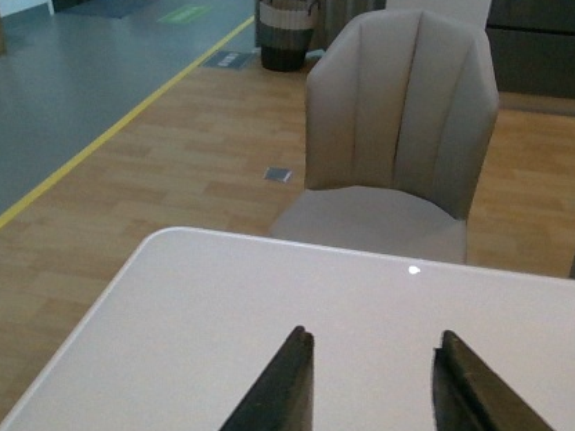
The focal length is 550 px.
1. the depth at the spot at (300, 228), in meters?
1.213 m
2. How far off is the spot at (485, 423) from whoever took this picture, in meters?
0.073 m
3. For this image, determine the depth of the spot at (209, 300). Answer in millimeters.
692 mm
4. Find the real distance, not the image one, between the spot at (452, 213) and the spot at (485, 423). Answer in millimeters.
1188 mm
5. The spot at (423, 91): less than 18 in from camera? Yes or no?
No
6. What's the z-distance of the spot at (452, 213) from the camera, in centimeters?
121.0 cm
